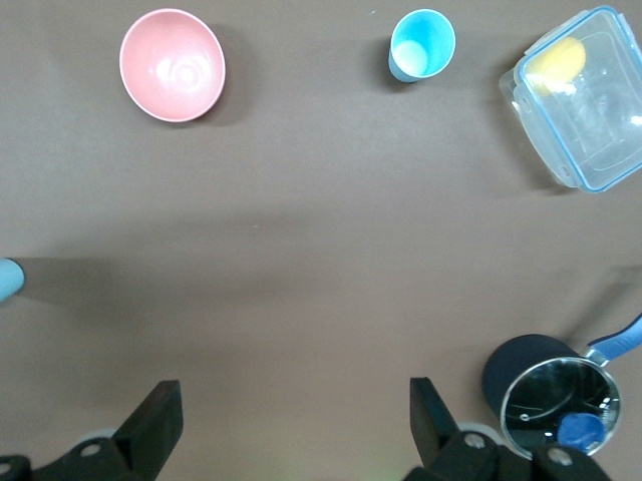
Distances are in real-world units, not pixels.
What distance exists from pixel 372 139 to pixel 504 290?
310 mm

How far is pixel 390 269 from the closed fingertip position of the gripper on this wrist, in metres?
0.448

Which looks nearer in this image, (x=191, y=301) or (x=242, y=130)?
(x=242, y=130)

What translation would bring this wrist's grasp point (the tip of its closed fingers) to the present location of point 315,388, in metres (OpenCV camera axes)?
(-0.003, 0.182, 0.477)

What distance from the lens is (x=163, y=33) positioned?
1.632 ft

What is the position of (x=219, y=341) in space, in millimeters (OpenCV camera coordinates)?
(-168, 160, 624)

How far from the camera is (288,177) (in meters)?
0.569

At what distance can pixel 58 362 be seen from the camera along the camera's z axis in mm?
633

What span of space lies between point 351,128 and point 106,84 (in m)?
0.351

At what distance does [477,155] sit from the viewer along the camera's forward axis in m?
0.560

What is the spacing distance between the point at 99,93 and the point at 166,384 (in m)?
0.546

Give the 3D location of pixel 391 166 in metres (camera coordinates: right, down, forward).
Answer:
(0.099, -0.109, 0.564)

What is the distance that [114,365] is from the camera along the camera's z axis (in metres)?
0.634

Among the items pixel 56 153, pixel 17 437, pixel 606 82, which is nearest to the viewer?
pixel 606 82

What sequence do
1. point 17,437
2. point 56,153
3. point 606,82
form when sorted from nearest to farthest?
point 606,82, point 56,153, point 17,437

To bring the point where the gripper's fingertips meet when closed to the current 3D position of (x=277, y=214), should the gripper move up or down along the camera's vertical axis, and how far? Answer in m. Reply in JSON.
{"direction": "up", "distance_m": 0.100}

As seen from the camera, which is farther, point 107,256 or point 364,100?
point 107,256

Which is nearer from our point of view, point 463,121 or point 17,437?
point 463,121

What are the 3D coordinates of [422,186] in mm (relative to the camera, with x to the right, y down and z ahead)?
(146, -81, 570)

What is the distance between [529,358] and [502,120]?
34.8cm

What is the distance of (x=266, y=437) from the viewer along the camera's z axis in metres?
0.661

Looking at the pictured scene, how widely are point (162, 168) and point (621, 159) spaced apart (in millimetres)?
635

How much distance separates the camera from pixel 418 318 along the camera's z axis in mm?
614

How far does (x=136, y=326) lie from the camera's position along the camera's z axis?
61.9cm

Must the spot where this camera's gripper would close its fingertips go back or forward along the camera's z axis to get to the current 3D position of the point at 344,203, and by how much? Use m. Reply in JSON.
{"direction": "forward", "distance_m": 0.412}

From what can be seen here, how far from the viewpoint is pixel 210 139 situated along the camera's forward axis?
55.8 cm

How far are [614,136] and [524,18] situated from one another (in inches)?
7.86
